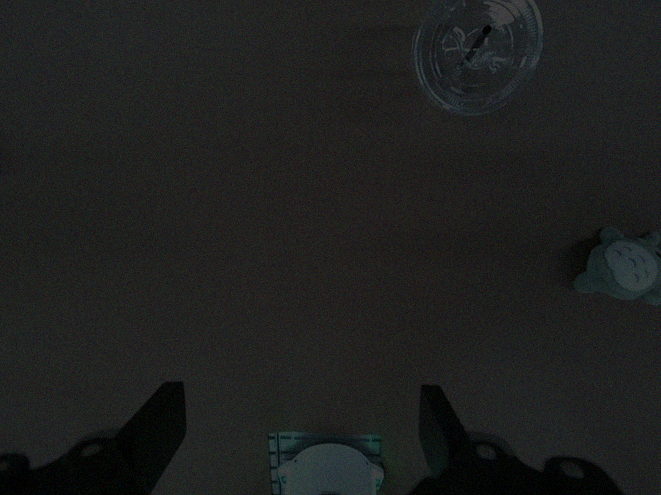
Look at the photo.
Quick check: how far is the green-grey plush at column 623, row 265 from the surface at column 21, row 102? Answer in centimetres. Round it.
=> 74 centimeters
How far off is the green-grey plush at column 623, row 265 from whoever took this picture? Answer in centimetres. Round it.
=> 47 centimeters
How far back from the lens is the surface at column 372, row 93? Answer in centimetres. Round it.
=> 45 centimeters
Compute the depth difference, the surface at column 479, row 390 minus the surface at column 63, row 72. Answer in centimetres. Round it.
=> 19 centimeters
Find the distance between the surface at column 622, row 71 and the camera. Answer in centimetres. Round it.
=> 44 centimeters
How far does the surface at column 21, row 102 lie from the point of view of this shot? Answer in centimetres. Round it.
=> 46 centimeters
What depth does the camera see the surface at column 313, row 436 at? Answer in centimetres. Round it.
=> 69 centimeters
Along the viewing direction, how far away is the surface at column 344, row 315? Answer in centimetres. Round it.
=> 58 centimeters
